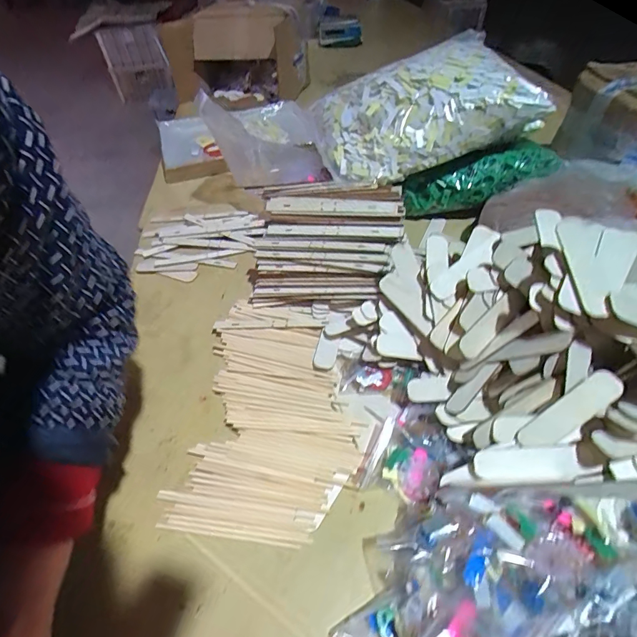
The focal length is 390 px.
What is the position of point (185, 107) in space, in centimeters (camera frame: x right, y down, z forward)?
(-40.9, -65.1, 119.1)

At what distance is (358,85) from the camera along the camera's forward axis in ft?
2.241

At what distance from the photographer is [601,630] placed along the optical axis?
295 millimetres

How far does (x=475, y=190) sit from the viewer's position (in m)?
0.667

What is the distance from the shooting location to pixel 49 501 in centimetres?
28.5

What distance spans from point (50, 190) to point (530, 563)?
0.415m

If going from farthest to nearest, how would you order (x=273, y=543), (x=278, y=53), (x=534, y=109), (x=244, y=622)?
(x=278, y=53) → (x=534, y=109) → (x=273, y=543) → (x=244, y=622)

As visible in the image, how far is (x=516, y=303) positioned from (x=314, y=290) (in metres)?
0.266

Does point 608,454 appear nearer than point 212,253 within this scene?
Yes

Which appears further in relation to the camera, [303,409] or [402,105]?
[402,105]

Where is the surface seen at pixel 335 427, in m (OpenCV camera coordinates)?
(0.020, 0.127, 0.452)

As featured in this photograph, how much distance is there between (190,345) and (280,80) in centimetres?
100.0

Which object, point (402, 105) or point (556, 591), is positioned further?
point (402, 105)

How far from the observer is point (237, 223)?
71.6 centimetres

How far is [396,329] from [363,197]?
0.228 meters

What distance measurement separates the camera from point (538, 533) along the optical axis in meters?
0.306

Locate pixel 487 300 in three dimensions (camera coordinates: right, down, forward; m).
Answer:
(0.189, -0.021, 0.432)

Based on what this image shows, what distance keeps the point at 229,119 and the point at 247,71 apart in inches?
27.59

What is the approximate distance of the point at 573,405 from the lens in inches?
14.52

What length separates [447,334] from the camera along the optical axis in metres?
0.446

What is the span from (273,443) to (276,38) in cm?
113.5

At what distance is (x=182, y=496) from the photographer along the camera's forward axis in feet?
1.356

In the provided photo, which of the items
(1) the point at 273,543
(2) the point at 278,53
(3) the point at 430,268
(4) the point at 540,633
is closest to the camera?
(4) the point at 540,633
